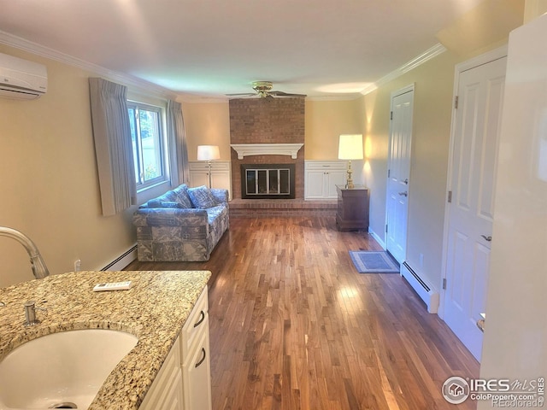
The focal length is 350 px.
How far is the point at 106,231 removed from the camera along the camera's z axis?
401 centimetres

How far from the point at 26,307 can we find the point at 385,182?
445 centimetres

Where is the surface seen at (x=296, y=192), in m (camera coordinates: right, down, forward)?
(0.48, -0.26, 7.41)

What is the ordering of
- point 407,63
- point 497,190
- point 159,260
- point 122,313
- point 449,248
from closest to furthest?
point 497,190 < point 122,313 < point 449,248 < point 407,63 < point 159,260

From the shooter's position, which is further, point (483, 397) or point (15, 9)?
point (15, 9)

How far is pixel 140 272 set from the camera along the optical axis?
179 centimetres

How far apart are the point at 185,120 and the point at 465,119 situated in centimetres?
565

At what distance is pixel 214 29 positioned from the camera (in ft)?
7.91

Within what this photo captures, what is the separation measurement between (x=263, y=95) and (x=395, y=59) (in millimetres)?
1823

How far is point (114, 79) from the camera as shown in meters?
4.12

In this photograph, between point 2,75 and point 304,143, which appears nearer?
point 2,75

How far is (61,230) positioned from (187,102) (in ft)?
14.6

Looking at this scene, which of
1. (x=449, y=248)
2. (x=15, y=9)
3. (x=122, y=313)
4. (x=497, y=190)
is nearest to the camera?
(x=497, y=190)

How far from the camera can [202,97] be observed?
682 cm

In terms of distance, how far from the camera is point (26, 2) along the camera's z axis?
1930 millimetres

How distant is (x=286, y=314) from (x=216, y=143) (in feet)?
16.0

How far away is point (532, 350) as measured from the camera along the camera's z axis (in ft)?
3.02

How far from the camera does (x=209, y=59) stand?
334 cm

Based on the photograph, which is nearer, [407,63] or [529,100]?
[529,100]

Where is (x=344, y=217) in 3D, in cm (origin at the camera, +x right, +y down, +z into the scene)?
(119, 21, 590)

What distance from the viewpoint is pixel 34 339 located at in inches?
49.8

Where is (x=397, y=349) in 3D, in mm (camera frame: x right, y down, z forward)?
(914, 1072, 2607)

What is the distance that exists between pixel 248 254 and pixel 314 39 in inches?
116
